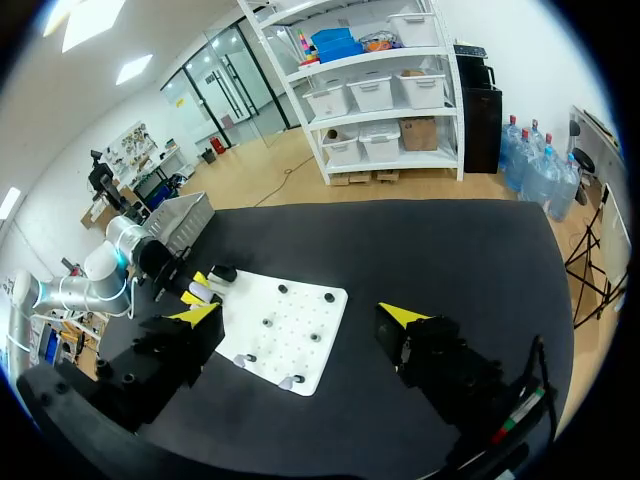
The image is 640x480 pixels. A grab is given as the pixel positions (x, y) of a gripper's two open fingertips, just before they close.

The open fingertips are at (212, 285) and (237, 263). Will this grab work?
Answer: No

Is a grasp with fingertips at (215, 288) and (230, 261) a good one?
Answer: No

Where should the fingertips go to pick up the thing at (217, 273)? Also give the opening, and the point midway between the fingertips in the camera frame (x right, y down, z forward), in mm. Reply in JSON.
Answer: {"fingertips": [[225, 290], [238, 263]], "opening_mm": 61, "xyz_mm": [-144, 83, 383]}

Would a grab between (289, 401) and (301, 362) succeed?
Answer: Yes

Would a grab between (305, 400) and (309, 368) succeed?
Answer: No

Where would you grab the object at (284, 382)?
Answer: [[292, 398], [297, 367]]

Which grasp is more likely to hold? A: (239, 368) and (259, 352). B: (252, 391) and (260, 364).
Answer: A

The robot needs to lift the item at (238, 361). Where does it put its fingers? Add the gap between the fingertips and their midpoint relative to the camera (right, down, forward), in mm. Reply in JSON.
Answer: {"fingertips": [[245, 375], [253, 348]], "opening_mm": 43, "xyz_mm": [-82, 182, 252]}

